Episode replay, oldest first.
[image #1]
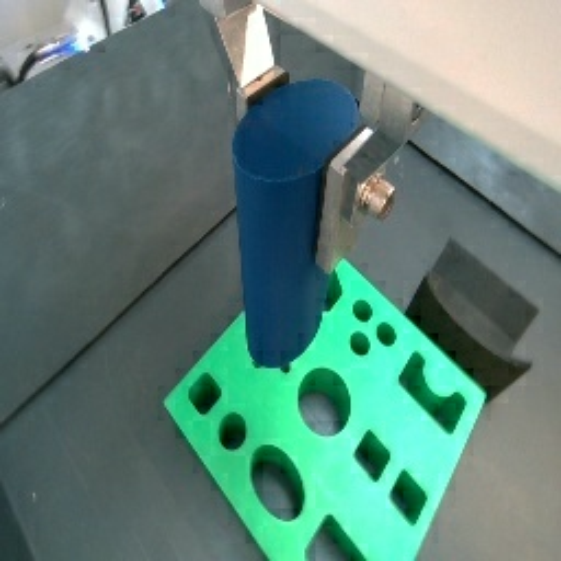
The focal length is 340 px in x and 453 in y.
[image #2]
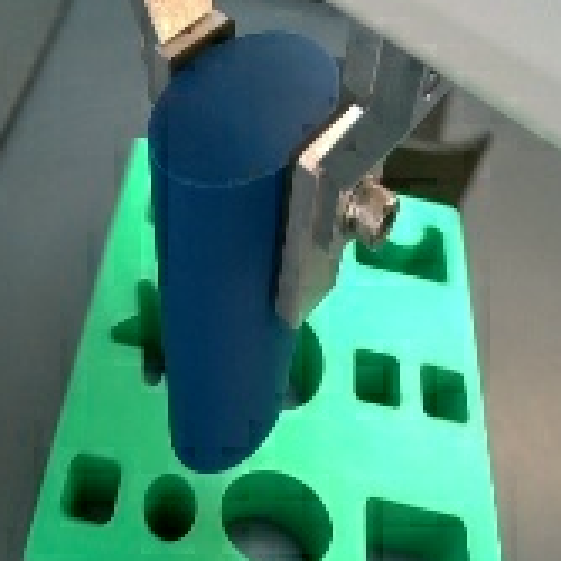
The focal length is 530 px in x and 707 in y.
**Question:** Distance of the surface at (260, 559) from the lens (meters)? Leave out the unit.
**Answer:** 0.29

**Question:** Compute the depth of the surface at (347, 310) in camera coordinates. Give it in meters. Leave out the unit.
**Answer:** 0.33

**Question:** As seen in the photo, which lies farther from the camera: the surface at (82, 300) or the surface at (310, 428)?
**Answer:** surface at (82, 300)

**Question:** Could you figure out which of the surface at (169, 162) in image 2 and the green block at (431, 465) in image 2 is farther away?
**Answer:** green block at (431, 465) in image 2

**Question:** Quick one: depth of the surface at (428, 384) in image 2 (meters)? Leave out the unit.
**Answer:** 0.33

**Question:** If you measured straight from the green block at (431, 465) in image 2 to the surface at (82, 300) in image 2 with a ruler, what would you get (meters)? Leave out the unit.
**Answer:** 0.24

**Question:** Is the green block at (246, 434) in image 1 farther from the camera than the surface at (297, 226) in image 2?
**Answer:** yes

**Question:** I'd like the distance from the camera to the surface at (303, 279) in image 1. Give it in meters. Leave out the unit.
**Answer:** 0.14

